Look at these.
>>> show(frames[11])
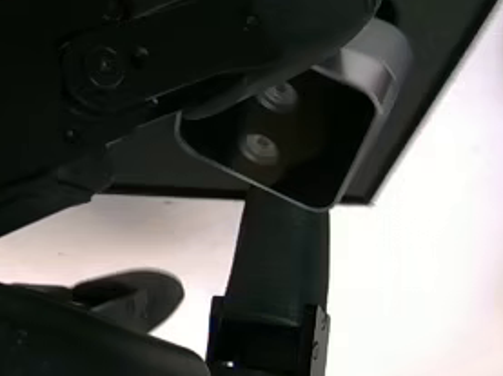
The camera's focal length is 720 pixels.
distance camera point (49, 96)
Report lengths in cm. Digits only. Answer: 8.5
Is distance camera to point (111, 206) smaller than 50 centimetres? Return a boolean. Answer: true
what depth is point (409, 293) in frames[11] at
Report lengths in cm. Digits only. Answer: 34.5
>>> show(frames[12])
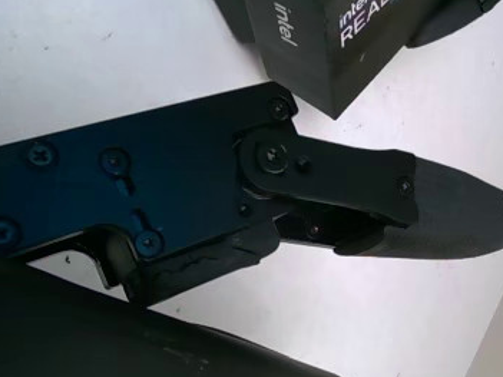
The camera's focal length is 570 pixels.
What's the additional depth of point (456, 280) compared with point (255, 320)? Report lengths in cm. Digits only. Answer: 23.1
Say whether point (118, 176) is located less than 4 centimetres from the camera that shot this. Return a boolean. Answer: false
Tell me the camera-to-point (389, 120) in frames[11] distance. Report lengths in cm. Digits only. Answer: 18.5
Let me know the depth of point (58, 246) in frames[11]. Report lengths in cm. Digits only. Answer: 25.7
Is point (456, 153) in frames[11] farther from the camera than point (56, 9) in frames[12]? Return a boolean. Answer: true
